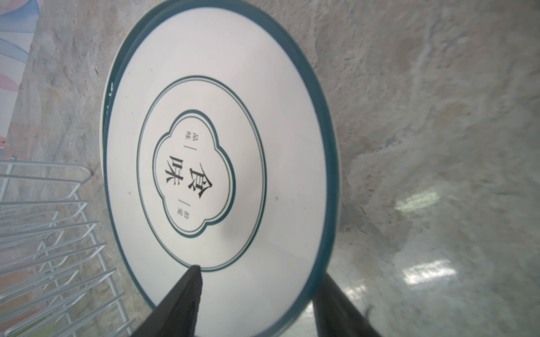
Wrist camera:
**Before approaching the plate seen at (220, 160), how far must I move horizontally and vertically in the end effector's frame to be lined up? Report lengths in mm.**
19 mm to the left / 42 mm up

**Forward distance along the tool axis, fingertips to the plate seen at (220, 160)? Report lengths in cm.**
4 cm

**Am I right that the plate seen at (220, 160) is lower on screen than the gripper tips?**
no

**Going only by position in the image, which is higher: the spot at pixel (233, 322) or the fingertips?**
the fingertips

